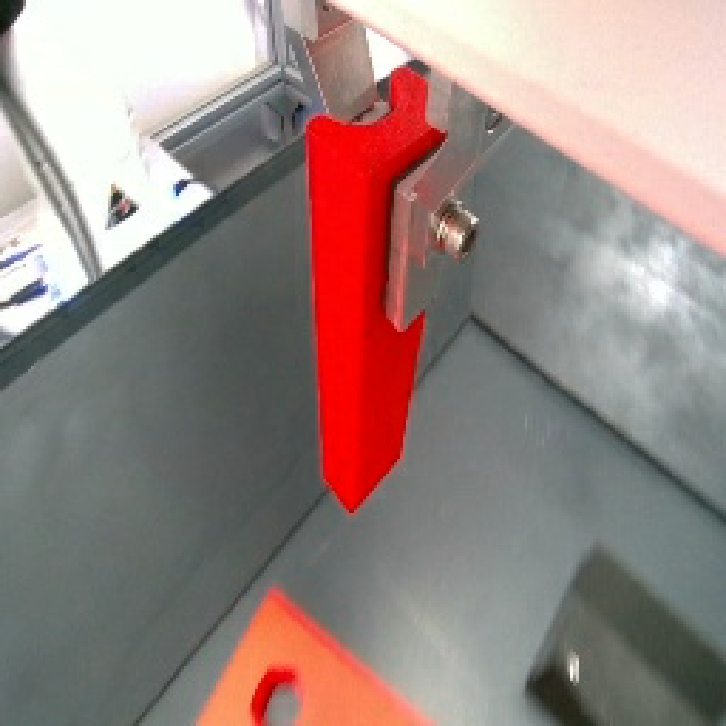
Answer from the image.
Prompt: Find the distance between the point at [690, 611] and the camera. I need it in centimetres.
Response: about 38.2 centimetres

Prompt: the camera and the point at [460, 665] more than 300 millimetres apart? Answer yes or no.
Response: yes

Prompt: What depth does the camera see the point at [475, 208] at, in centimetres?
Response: about 53.9 centimetres

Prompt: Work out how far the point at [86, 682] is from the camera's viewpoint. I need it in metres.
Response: about 0.320 metres

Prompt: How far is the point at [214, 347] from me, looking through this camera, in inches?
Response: about 14.6 inches

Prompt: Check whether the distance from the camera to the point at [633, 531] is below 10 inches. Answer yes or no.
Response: no

